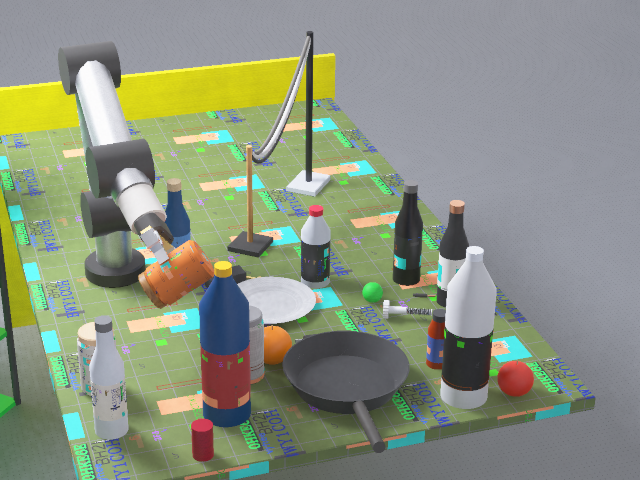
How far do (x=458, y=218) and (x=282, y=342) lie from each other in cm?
45.1

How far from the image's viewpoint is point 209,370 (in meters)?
2.316

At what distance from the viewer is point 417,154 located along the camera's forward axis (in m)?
4.870

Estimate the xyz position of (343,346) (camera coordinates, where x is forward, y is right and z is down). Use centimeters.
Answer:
(257.0, 4.6, 20.9)

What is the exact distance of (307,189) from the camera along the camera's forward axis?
10.483 ft

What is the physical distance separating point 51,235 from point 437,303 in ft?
2.982

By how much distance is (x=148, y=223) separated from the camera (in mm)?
2374

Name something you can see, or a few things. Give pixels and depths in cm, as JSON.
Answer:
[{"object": "cylinder", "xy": [202, 440], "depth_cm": 225.5}, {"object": "bottle", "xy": [315, 250], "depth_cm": 276.1}]

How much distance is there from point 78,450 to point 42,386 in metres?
1.260

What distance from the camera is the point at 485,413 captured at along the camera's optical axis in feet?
7.912

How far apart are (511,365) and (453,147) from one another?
8.396 ft

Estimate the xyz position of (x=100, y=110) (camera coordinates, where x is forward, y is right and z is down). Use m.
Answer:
(2.558, -0.429, -0.253)

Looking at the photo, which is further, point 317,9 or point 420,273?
point 317,9

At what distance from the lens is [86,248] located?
2.950m

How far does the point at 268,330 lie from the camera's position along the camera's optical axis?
252.4cm

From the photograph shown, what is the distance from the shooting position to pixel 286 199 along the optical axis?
10.431ft

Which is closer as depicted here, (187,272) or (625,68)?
(187,272)

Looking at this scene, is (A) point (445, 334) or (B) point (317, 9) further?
(B) point (317, 9)
